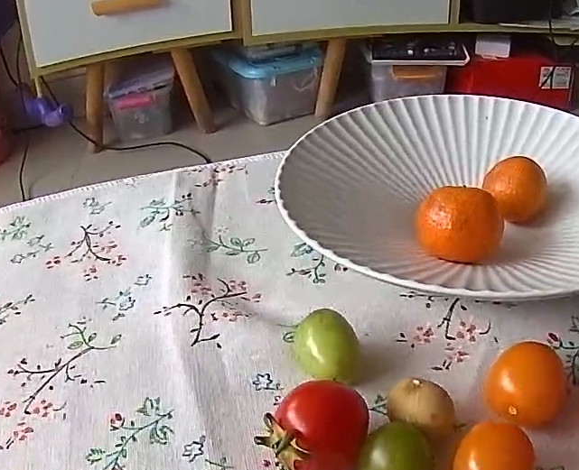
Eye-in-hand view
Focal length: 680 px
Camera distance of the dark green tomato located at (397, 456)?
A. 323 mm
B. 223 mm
B
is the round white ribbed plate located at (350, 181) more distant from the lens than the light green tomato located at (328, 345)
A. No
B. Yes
B
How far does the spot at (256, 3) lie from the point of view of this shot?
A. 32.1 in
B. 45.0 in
B
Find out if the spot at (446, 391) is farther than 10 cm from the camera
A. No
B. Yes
B
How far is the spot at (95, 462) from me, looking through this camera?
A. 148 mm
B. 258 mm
B
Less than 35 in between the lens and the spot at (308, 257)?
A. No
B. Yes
B
